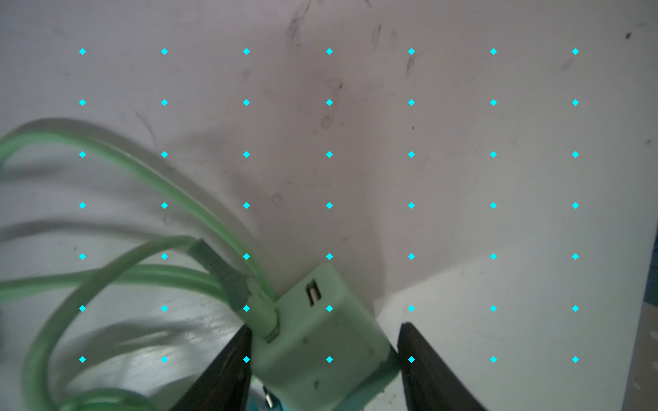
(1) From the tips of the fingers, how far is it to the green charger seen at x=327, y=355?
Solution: 0.016m
